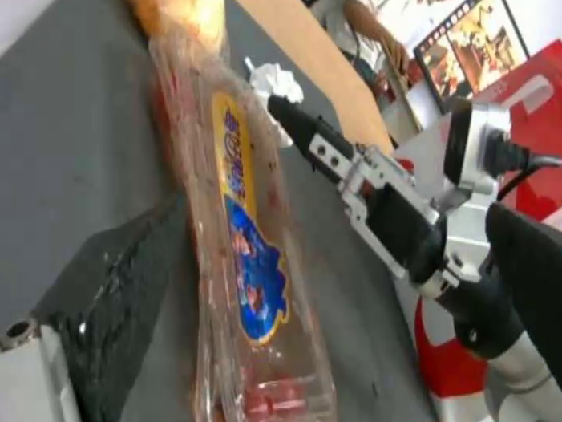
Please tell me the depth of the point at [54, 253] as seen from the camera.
0.181 meters
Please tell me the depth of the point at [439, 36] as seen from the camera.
1.482 meters
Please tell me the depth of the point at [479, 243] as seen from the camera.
0.230 meters
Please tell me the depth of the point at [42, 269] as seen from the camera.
0.174 meters
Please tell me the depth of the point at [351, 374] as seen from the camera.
0.329 meters
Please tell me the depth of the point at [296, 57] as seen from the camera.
0.596 meters
